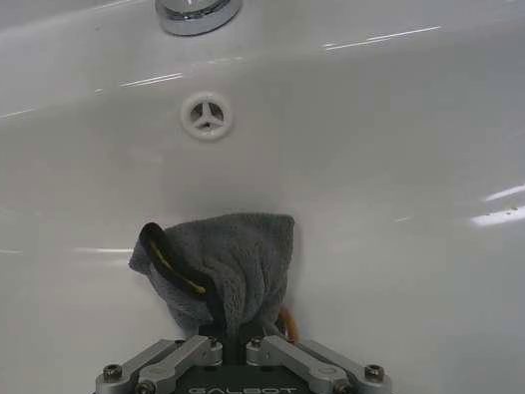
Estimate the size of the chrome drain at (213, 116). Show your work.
Real span ~ 2.8 cm
Endpoints: (181, 116), (232, 116)
Apparent span = 232 - 181 = 51 px
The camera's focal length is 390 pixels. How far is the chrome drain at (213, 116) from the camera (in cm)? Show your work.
Depth = focal length * real span / apparent span = 390 * 2.8 / 51 = 21.4 cm
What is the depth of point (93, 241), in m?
0.26
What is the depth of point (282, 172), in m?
0.23
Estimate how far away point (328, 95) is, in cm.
19.9
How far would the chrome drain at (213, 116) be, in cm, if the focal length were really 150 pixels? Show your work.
Depth = focal length * real span / apparent span = 150 * 2.8 / 51 = 8.2 cm
